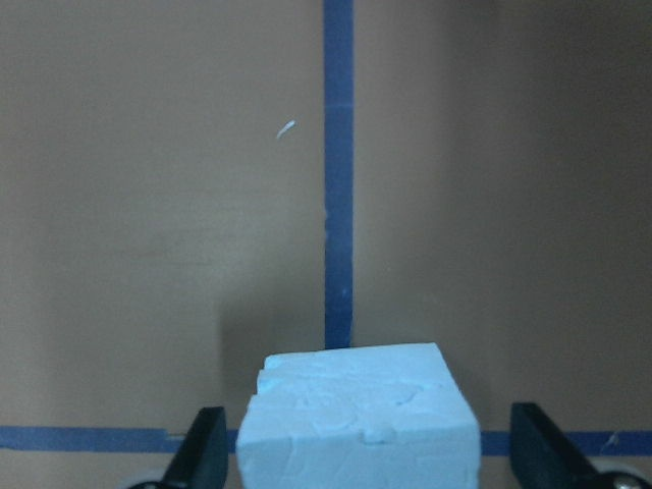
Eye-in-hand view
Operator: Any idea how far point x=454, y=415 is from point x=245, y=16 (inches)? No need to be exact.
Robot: 5 inches
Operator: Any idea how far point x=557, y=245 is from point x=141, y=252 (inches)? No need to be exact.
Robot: 6 inches
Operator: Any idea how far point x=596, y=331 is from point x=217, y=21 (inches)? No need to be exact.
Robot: 7 inches
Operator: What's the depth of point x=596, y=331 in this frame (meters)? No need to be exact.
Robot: 0.17 meters
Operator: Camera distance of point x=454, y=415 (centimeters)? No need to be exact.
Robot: 12 centimeters
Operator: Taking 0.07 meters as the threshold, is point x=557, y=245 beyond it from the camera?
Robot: yes
